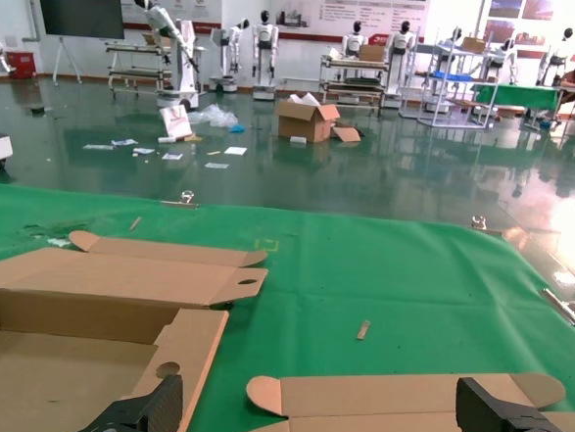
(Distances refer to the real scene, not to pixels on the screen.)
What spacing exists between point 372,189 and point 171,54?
3.313 metres

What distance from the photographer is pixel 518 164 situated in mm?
3890

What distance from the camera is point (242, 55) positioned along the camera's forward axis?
5805 millimetres

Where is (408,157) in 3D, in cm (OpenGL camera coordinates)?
(123.4, 59.6, -387.3)

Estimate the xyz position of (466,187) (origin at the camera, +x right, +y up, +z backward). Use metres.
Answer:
(1.536, 0.243, -3.244)

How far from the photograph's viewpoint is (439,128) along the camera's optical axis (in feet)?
16.326

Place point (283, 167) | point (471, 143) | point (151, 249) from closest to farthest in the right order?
point (151, 249) < point (283, 167) < point (471, 143)

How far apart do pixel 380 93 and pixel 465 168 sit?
232.0cm

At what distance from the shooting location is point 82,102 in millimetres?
5056

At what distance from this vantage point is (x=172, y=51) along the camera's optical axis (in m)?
4.830

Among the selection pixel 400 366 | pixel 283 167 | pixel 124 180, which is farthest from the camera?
pixel 283 167

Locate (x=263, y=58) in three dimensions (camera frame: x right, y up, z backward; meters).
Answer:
(-0.343, 2.315, -5.668)

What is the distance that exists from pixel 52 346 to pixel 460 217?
2.732 m

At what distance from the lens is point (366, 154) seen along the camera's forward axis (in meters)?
3.897

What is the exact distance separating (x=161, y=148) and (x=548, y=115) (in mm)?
5277

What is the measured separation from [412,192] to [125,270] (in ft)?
9.372

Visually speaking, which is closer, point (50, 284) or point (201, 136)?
point (50, 284)

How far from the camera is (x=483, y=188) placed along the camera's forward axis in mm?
3241

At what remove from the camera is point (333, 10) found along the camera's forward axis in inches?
216.98

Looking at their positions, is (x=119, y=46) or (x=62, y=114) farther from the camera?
(x=119, y=46)

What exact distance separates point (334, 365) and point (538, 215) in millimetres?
3031

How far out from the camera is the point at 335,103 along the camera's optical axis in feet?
18.727

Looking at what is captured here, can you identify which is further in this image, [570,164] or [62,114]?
[62,114]
